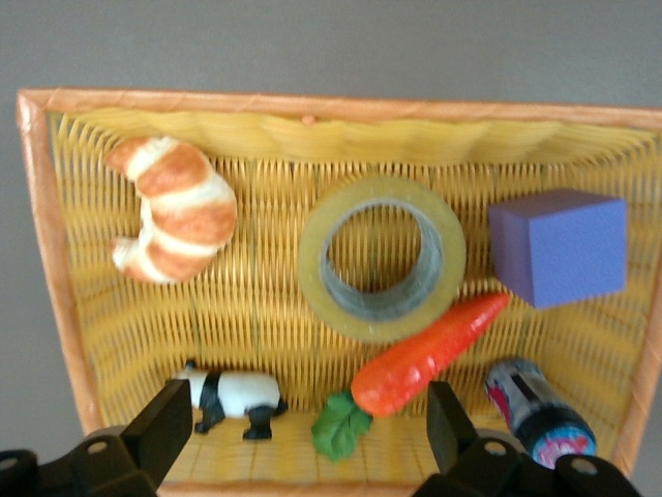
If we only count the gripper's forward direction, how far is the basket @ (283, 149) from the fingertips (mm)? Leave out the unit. 123
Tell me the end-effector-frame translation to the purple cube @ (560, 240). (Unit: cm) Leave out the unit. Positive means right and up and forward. [+14.9, +6.2, +8.7]
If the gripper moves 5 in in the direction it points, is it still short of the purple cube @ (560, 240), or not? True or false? false
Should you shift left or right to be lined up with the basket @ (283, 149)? left
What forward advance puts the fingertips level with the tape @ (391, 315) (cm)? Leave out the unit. 11.8
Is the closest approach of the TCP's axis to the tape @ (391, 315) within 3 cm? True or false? false
